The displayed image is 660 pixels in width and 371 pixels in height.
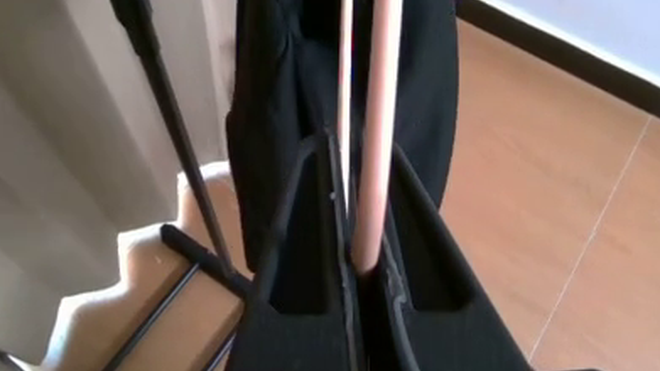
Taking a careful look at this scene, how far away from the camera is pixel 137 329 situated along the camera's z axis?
1125mm

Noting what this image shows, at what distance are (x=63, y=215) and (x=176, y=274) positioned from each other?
35.6cm

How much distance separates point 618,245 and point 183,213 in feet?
3.20

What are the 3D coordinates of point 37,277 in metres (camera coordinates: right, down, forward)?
(-0.501, 0.158, 0.924)

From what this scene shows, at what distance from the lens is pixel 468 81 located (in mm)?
1491

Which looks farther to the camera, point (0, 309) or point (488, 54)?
point (488, 54)

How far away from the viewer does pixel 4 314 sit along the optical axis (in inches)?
35.35

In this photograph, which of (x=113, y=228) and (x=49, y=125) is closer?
(x=49, y=125)

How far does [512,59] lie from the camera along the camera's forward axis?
1533 millimetres

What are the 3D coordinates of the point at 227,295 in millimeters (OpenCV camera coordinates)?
(-221, 235, 1172)

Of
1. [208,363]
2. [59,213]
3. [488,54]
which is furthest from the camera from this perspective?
[488,54]

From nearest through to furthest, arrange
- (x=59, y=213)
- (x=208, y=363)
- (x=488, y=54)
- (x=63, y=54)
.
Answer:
(x=63, y=54), (x=59, y=213), (x=208, y=363), (x=488, y=54)

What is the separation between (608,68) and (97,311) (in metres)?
1.36

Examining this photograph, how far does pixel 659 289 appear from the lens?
119.1cm

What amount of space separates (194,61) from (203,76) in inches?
2.01

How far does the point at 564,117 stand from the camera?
56.15 inches

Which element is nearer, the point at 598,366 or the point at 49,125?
the point at 49,125

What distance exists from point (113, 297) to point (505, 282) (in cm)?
84.1

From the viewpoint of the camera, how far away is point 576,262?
4.015 feet

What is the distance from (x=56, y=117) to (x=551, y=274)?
101.4cm

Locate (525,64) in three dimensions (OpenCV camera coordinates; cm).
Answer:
(53.4, -33.2, 152.1)

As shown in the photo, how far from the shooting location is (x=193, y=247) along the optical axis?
1.20 m

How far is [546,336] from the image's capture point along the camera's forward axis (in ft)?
3.75
